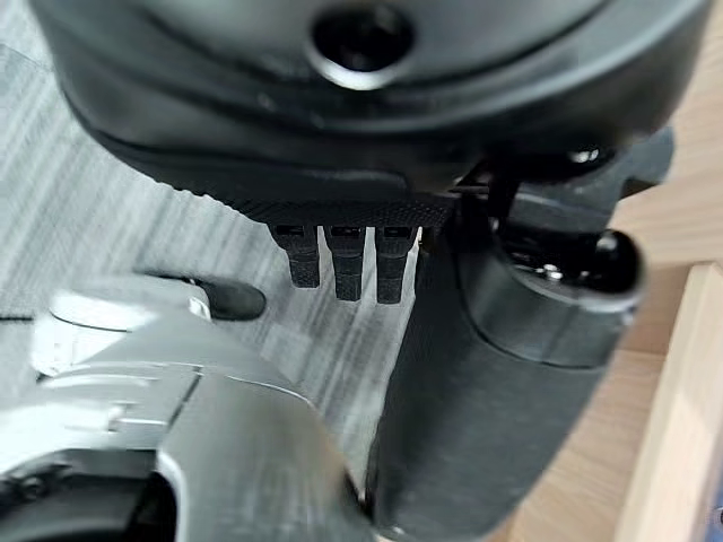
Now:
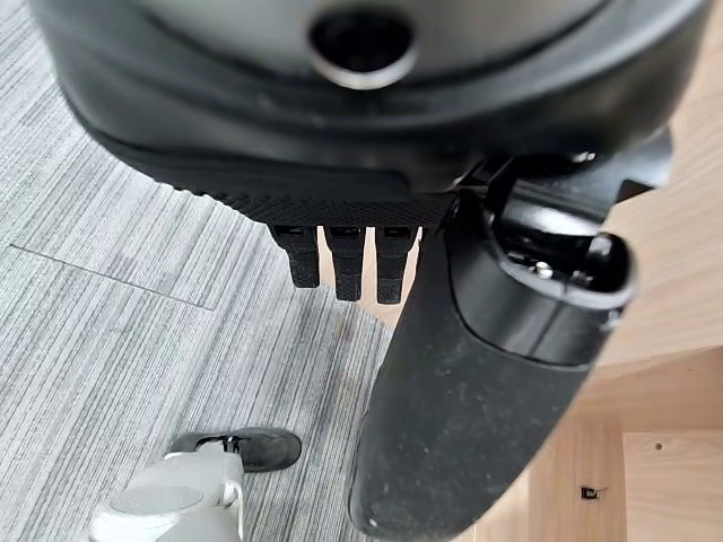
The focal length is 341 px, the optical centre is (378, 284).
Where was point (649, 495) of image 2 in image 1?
hidden
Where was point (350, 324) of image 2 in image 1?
hidden
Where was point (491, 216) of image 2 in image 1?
on the gripper
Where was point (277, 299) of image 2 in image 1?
hidden
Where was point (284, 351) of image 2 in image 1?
hidden
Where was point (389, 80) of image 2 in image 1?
moved
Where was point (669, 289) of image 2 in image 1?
hidden
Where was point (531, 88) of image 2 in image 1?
on the gripper
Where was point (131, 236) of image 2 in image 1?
hidden
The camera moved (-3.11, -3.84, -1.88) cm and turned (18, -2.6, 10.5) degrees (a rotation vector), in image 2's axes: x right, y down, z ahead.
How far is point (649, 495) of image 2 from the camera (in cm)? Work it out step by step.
In image 1: hidden, so can't triangulate
Depth by eye ≈ 57.2 cm
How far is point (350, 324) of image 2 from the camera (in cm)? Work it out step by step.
In image 1: hidden, so can't triangulate
Depth by eye ≈ 65.3 cm
